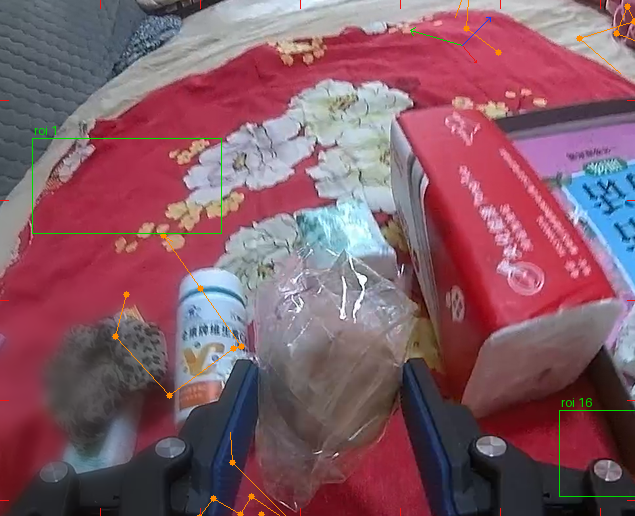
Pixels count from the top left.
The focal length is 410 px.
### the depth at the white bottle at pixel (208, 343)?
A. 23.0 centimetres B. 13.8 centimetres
A

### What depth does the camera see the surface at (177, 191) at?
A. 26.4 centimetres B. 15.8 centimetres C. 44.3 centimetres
C

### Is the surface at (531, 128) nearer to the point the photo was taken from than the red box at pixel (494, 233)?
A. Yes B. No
B

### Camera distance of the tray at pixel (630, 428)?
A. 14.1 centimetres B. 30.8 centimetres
A

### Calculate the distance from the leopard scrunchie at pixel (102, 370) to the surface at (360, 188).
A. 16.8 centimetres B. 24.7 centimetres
B

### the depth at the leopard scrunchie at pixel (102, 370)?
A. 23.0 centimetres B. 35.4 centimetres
A

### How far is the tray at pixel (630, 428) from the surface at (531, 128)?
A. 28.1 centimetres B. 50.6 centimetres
A

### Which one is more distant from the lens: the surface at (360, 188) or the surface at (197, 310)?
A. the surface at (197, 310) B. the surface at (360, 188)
B

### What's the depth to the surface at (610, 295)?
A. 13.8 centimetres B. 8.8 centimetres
A

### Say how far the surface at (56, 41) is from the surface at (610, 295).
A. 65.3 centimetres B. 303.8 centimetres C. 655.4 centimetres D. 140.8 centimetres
D

